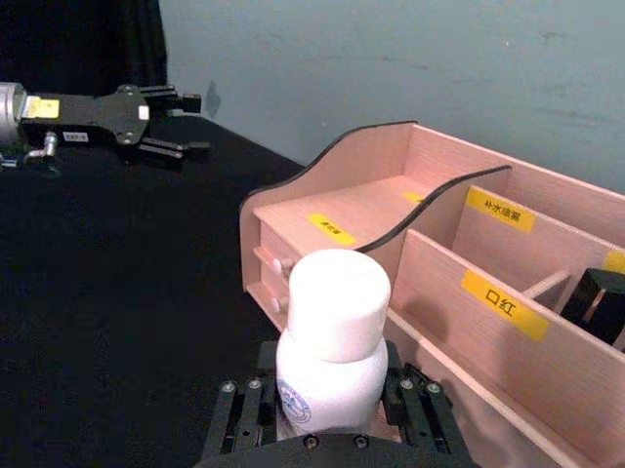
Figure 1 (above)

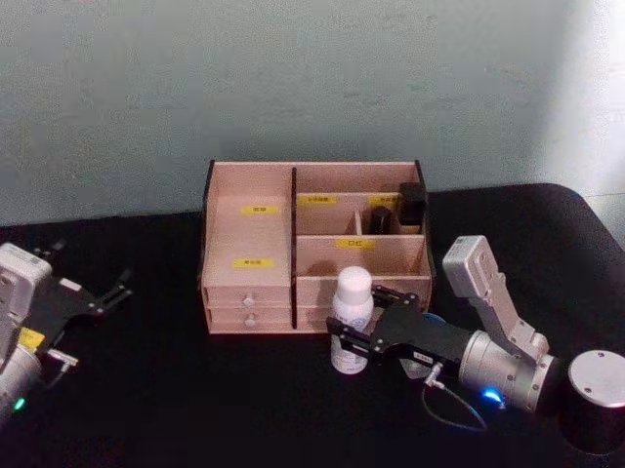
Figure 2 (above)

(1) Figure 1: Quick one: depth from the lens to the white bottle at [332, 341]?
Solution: Around 4.7 inches
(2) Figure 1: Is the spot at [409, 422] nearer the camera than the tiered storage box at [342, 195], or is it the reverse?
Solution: The spot at [409, 422]
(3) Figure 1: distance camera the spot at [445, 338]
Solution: Around 9.7 inches
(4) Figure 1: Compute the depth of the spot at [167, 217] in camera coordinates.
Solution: Around 18.3 inches
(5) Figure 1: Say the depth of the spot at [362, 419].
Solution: Around 5.4 inches
